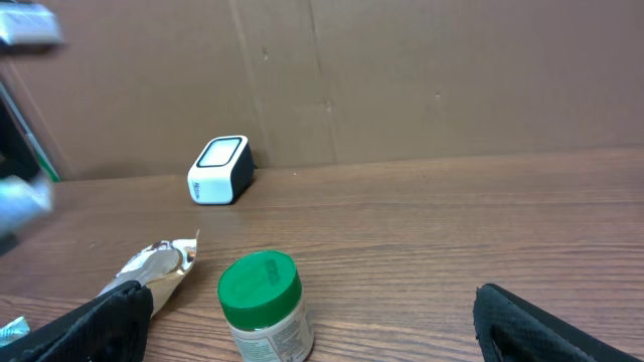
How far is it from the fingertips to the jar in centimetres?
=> It measures 16.6 cm.
